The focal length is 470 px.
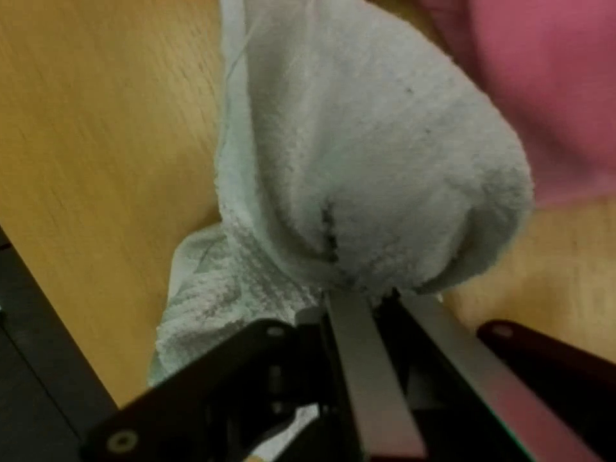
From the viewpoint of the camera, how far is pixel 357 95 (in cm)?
12.5

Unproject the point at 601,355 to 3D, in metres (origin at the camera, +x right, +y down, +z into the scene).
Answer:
(0.132, 0.056, 0.224)

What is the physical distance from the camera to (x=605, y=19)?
5.70 inches

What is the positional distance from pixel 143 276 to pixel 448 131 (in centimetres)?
18.9

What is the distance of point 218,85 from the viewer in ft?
0.64

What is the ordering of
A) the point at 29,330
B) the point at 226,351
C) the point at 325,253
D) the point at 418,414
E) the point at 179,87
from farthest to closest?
the point at 29,330
the point at 179,87
the point at 325,253
the point at 226,351
the point at 418,414

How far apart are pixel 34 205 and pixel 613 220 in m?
0.27

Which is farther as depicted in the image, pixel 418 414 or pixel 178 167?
pixel 178 167

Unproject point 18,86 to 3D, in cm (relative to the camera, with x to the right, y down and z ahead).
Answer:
(-13.7, -6.9, 21.4)

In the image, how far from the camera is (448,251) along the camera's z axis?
0.435ft

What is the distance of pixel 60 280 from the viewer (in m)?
0.27

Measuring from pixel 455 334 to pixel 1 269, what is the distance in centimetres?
177.4

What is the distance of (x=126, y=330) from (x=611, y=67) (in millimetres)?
260

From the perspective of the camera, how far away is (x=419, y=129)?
12.3cm

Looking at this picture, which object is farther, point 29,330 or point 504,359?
point 29,330

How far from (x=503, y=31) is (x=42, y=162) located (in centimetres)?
21.4

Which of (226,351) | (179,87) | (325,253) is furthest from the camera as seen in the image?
(179,87)

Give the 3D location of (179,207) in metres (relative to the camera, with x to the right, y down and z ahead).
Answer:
(-0.063, -0.012, 0.227)

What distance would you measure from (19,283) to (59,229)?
1552 mm

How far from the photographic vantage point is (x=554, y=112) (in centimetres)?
15.5

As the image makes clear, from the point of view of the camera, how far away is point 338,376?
9.6 cm

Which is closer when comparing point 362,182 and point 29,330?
point 362,182

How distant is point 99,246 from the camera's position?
0.821 ft
